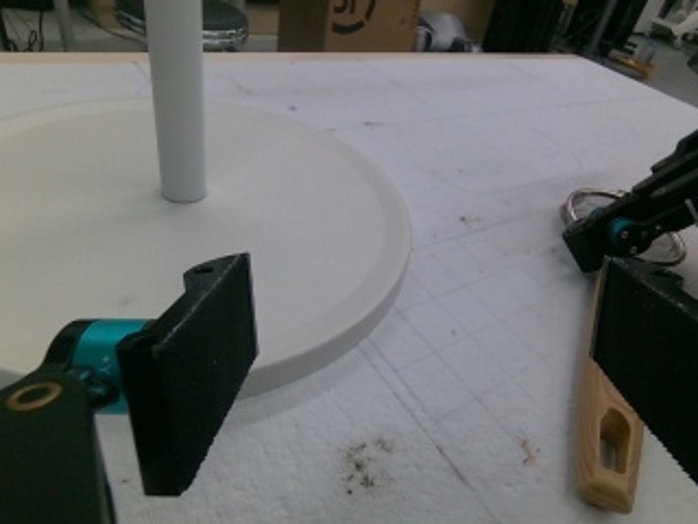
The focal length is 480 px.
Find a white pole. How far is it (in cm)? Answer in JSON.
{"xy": [184, 114], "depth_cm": 18.6}
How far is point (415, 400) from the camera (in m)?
0.17
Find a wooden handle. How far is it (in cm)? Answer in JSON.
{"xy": [609, 420], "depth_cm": 15.8}
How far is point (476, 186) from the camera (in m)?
0.30
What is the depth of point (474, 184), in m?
0.30
